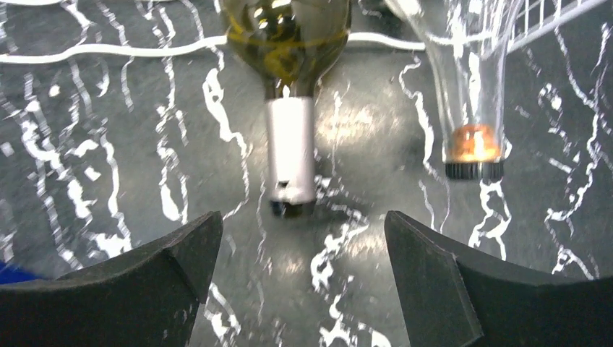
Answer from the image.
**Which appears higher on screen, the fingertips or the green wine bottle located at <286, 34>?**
the green wine bottle located at <286, 34>

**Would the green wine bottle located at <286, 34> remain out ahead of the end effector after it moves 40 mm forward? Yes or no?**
yes

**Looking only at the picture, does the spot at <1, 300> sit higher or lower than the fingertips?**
lower

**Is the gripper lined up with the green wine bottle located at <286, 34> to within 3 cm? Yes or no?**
no

